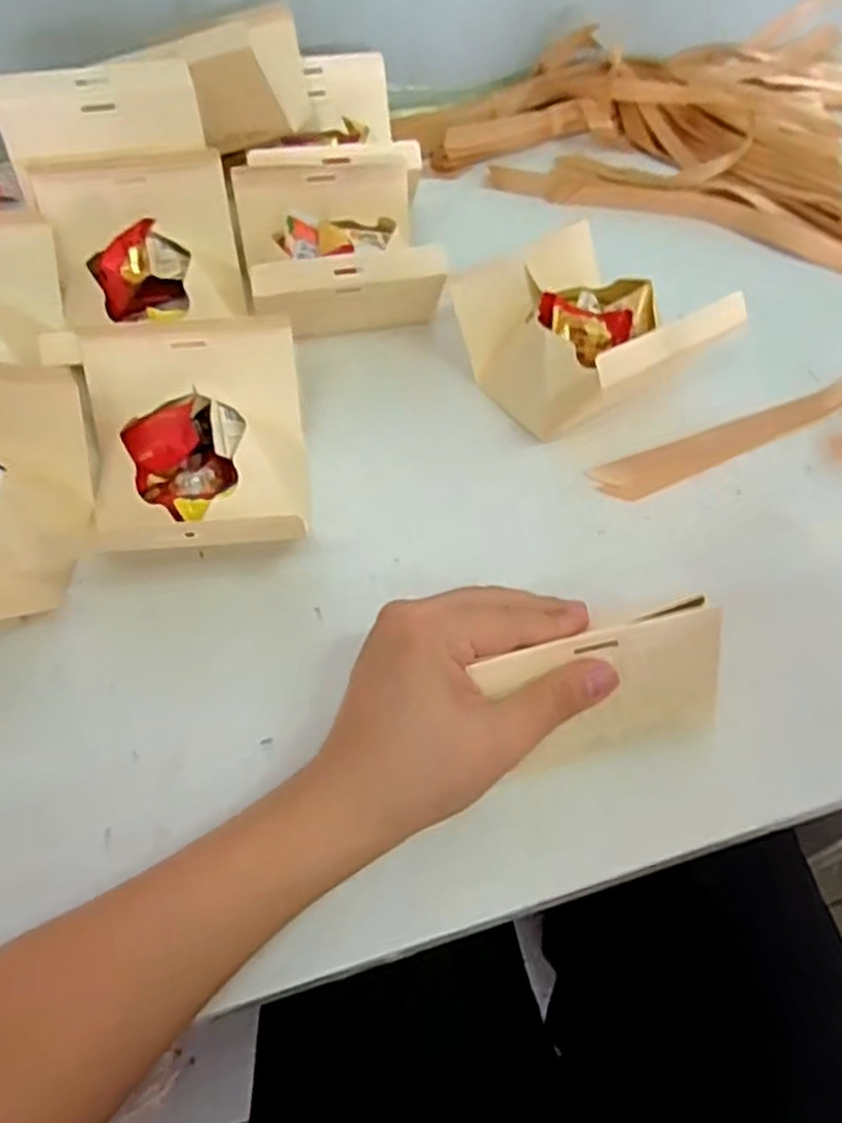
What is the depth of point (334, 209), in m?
0.52
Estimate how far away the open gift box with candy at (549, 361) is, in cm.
52.9
